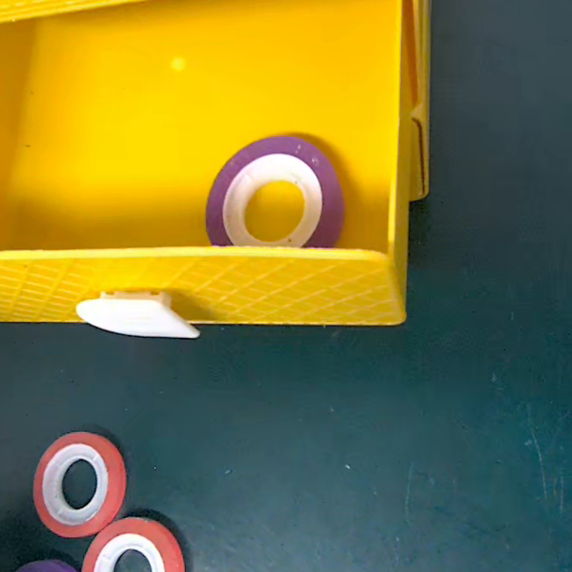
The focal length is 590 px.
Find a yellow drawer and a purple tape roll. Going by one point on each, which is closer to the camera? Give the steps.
Yellow drawer: pixel (75, 125), depth ≈ 32.1 cm
Purple tape roll: pixel (285, 158), depth ≈ 28.3 cm
Compare the depths: 28.3 < 32.1
Answer: purple tape roll
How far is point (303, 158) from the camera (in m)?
0.281
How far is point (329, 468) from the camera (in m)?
0.294
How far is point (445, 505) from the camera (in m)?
0.277
